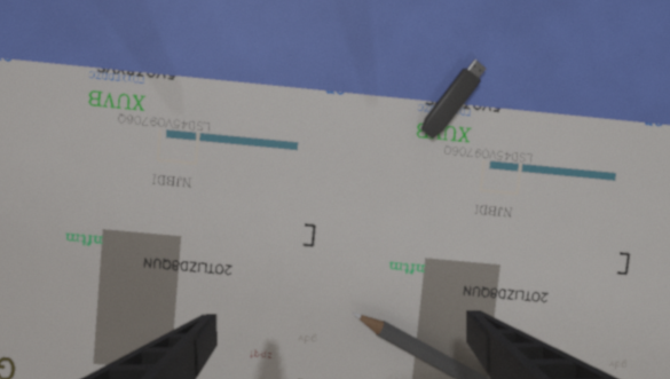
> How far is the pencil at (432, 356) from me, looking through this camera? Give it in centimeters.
23.7
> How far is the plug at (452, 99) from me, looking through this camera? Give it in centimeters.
22.8
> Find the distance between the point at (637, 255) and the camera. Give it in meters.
0.243
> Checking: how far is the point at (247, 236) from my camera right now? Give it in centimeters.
23.8
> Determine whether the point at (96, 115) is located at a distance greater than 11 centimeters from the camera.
yes
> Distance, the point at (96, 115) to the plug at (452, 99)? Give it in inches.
7.3
